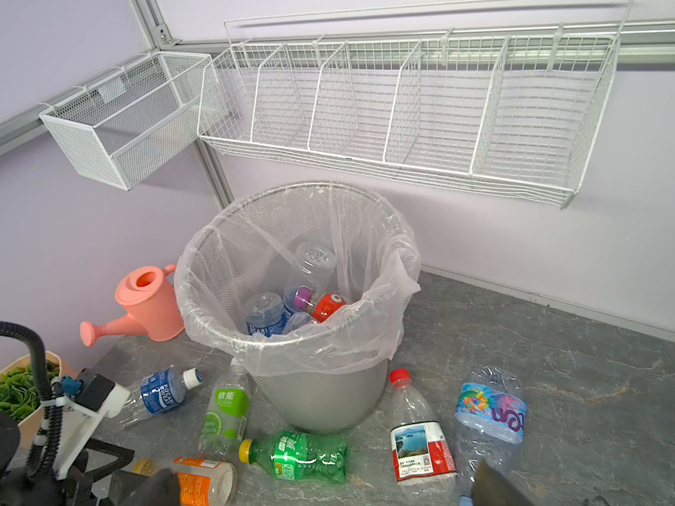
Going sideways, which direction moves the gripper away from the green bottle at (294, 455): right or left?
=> Right.
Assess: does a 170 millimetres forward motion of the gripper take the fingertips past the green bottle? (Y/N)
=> N.
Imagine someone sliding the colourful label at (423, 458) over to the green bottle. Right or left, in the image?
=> Left.
